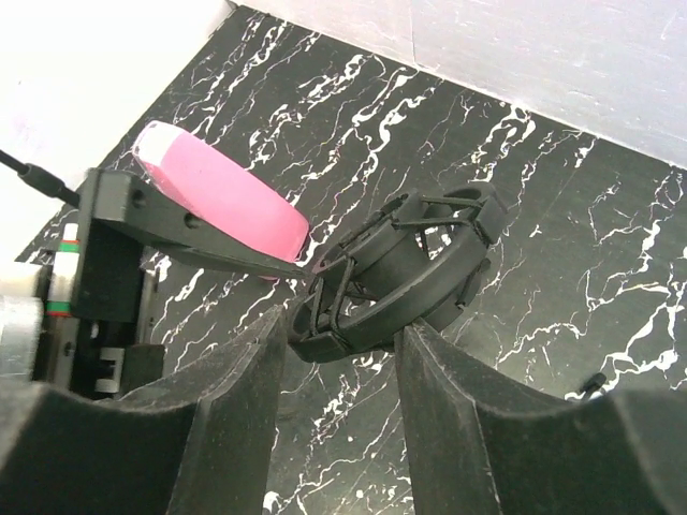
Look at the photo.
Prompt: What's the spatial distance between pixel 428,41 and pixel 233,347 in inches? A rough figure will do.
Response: 20 inches

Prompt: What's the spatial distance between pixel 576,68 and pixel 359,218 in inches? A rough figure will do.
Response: 11 inches

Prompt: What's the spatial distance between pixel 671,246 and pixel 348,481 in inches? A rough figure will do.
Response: 15 inches

